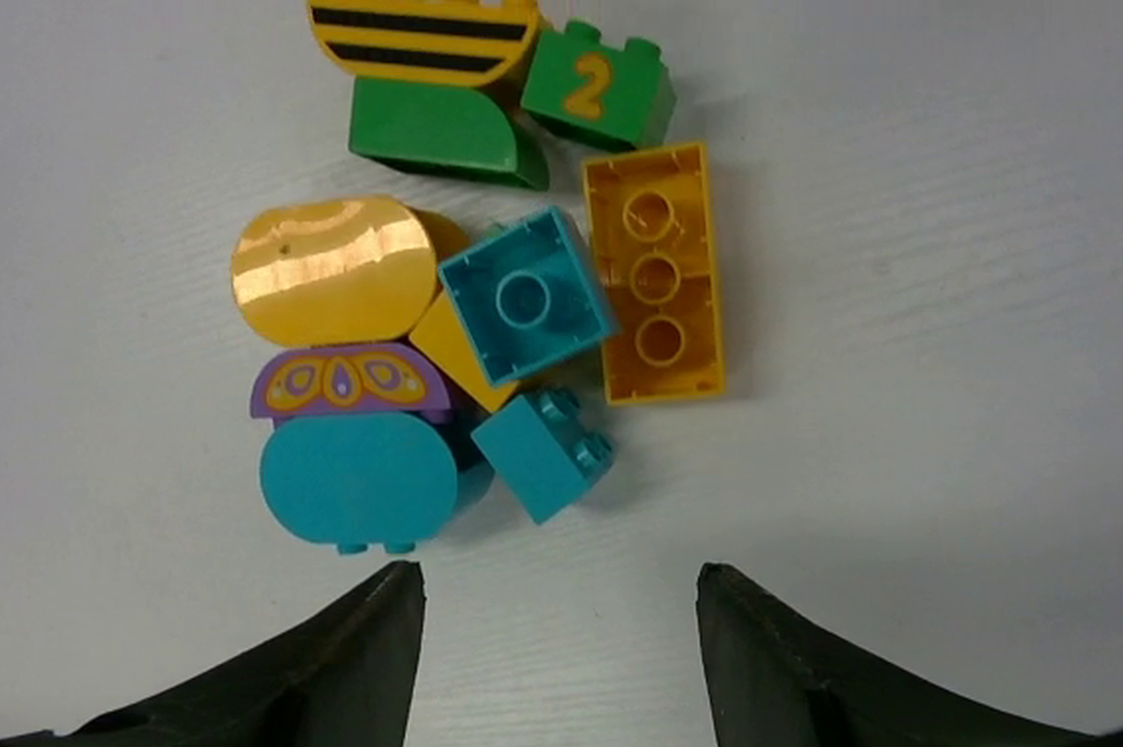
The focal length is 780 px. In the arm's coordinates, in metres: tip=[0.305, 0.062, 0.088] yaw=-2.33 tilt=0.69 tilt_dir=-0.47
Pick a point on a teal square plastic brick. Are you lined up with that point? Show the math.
Teal square plastic brick: at (526, 291)
Spot straight below the gripper: (632, 483)
Gap right in the picture ≈ -0.017 m
Gap up in the picture ≈ 0.056 m
Picture right, in the arm's axes = (cos(yaw), sin(yaw)) = (cos(-2.33), sin(-2.33)) = (-0.688, -0.725)
Picture up, in the arm's axes = (-sin(yaw), cos(yaw)) = (0.725, -0.688)
Move = gap right × picture right + gap up × picture up = -0.017 × (-0.688, -0.725) + 0.056 × (0.725, -0.688) = (0.052, -0.026) m
Target = tip + move = (0.305, 0.062) + (0.052, -0.026) = (0.357, 0.036) m
Length of the move = √(0.052² + (-0.026)²) = 0.058 m
Lined up (within 0.02 m)? 0.058 ≥ 0.02, so no
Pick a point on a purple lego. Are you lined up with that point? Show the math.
Purple lego: at (372, 376)
Spot straight below the gripper: (632, 483)
Gap right in the picture ≈ -0.066 m
Gap up in the picture ≈ 0.034 m
Picture right, in the arm's axes = (cos(yaw), sin(yaw)) = (cos(-2.33), sin(-2.33)) = (-0.688, -0.725)
Picture up, in the arm's axes = (-sin(yaw), cos(yaw)) = (0.725, -0.688)
Move = gap right × picture right + gap up × picture up = -0.066 × (-0.688, -0.725) + 0.034 × (0.725, -0.688) = (0.070, 0.024) m
Target = tip + move = (0.305, 0.062) + (0.070, 0.024) = (0.375, 0.086) m
Length of the move = √(0.070² + 0.024²) = 0.074 m
Lined up (within 0.02 m)? 0.074 ≥ 0.02, so no
